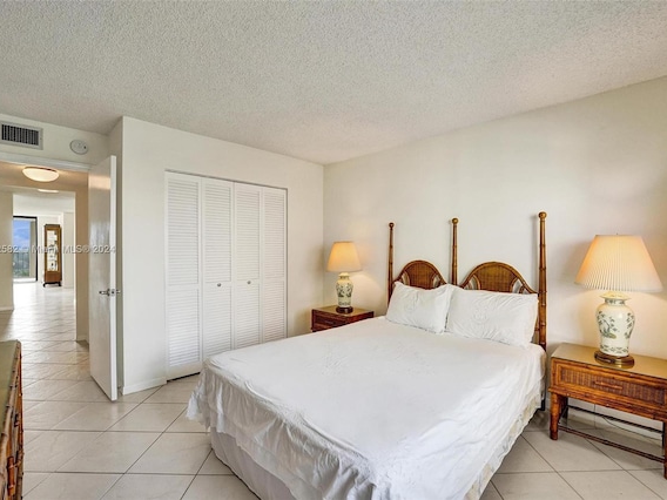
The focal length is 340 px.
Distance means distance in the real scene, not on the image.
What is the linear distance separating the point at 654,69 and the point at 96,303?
4825mm

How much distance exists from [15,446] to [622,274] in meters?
3.10

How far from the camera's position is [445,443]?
1333 mm

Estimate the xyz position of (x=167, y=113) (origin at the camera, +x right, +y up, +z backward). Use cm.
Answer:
(-144, 119, -295)

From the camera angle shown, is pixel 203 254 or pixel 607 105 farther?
pixel 203 254

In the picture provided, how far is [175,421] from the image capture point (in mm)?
2614

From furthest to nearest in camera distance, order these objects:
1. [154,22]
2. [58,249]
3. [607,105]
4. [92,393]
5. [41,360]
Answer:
1. [58,249]
2. [41,360]
3. [92,393]
4. [607,105]
5. [154,22]

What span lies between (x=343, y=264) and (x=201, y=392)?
2139 mm

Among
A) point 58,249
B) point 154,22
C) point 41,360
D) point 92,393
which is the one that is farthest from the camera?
point 58,249

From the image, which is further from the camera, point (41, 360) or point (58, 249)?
point (58, 249)

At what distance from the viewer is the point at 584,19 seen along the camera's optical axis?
168cm

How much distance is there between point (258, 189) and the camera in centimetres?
410

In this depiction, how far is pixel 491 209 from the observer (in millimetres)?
3025

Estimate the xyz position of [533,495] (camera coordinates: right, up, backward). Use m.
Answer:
(1.07, -1.32, -1.77)

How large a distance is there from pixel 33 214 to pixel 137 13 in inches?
485

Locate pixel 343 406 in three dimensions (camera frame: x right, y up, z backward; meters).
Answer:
(0.05, -0.71, -1.52)

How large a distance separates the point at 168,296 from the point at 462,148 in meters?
3.23

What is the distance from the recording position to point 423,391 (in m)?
1.67

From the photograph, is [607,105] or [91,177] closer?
[607,105]

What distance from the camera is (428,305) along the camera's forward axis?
118 inches

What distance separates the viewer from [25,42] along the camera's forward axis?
6.37ft

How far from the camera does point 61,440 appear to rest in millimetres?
2355

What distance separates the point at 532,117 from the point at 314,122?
6.18 feet
